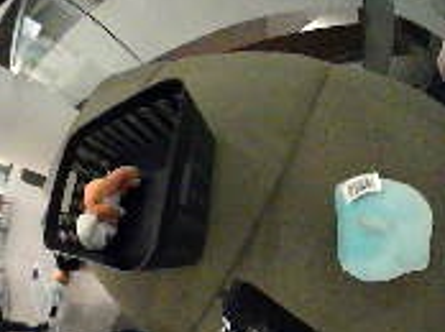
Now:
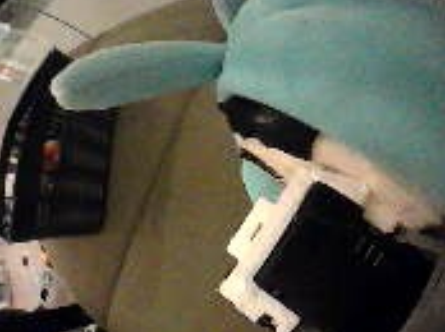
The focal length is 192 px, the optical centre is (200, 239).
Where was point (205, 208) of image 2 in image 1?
[310, 257]
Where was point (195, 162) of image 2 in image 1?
[300, 220]
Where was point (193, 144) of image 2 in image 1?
[297, 205]
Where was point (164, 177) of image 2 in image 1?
[271, 228]
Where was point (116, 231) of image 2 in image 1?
[213, 270]
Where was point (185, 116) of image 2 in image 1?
[287, 179]
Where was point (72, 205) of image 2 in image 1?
[187, 243]
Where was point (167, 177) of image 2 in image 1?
[274, 228]
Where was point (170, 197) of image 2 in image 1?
[277, 246]
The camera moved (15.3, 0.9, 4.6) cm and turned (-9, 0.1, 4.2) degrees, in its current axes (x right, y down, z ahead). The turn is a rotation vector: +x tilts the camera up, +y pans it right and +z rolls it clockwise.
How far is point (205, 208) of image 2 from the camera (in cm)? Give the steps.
In image 1: (310, 257)
Lens distortion: too large to triangulate
Depth ≈ 20.9 cm
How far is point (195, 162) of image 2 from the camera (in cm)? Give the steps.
In image 1: (300, 220)
Lens distortion: too large to triangulate
Depth ≈ 21.6 cm
